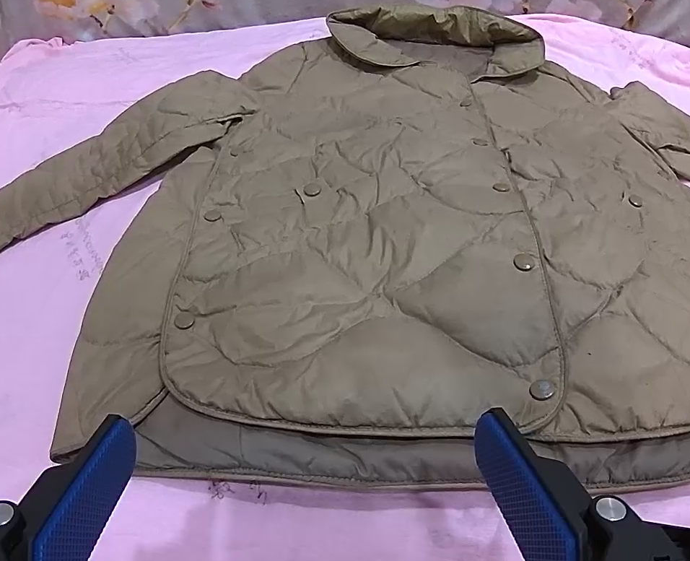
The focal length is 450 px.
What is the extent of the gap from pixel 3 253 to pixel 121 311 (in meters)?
0.214

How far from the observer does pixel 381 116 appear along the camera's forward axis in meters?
0.423

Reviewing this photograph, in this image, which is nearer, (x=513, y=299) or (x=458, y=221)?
(x=513, y=299)

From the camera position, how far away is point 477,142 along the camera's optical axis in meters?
0.388

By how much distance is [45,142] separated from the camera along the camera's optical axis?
0.485m

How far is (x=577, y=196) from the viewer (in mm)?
312

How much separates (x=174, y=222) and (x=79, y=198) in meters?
0.157

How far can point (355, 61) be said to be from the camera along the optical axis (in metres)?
0.521

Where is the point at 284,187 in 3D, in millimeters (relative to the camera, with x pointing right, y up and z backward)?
(-47, 74, -345)

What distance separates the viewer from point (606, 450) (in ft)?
0.617

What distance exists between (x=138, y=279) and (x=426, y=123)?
29.4cm

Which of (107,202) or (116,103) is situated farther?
(116,103)

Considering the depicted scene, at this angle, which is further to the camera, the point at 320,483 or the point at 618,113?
the point at 618,113

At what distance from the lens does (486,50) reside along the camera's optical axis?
20.93 inches

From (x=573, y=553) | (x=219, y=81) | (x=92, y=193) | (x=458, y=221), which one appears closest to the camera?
(x=573, y=553)

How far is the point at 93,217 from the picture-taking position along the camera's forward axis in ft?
1.227

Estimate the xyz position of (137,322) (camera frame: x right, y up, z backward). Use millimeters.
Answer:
(-133, -26, -263)

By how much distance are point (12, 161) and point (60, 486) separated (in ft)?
1.947

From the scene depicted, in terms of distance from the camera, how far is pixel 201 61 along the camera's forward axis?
596 millimetres

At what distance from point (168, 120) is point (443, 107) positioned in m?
0.289

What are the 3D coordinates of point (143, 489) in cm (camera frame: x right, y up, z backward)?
(-10.8, -11.4, -20.5)

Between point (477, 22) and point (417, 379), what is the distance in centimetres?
51.6

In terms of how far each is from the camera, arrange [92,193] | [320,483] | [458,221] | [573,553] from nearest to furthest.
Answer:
[573,553] < [320,483] < [458,221] < [92,193]
